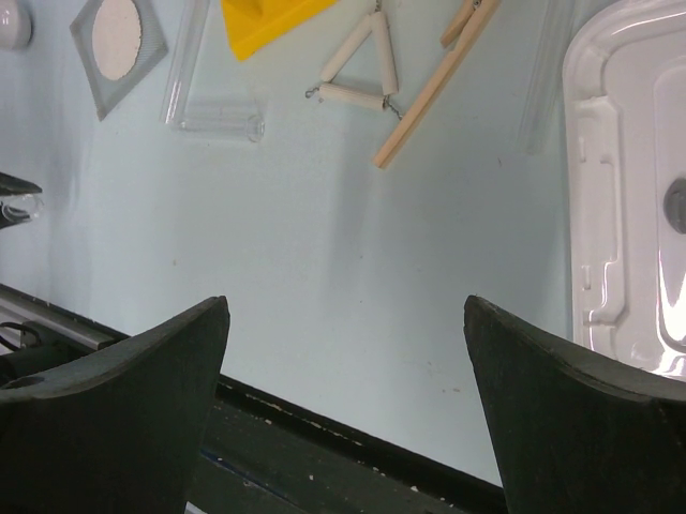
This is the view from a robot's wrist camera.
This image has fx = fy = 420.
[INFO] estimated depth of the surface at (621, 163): 22.9 cm
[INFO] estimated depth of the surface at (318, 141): 32.7 cm
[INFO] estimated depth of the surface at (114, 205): 45.7 cm
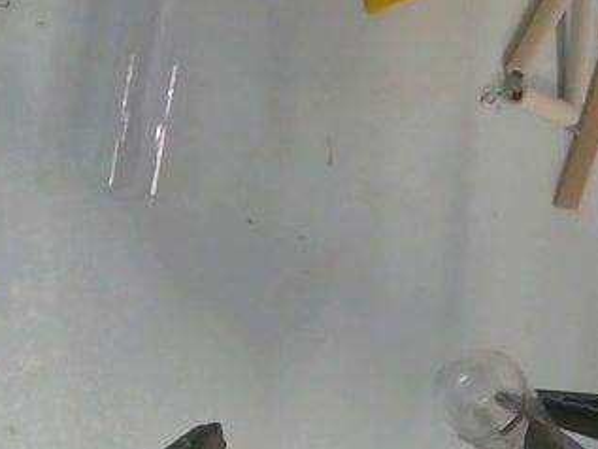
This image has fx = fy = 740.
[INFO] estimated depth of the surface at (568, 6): 33.8 cm
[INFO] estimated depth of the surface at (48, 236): 18.6 cm
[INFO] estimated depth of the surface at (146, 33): 19.6 cm
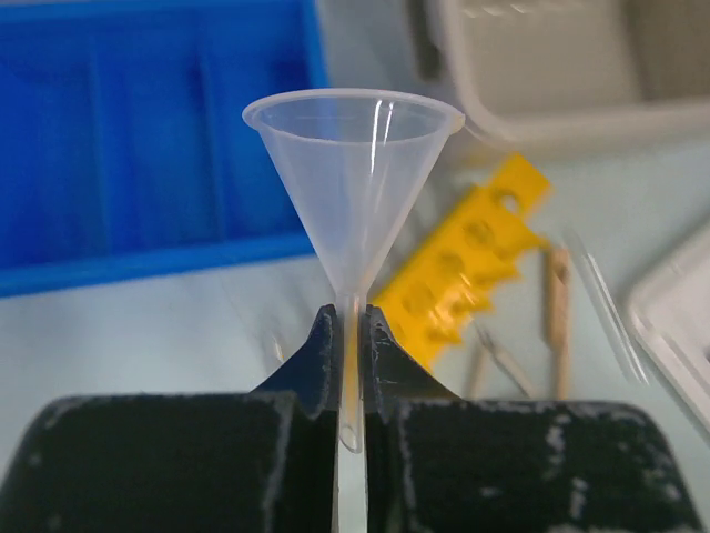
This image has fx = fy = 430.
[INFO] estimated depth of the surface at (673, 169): 43.1 cm
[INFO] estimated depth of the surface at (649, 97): 43.5 cm
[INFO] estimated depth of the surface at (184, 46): 34.5 cm
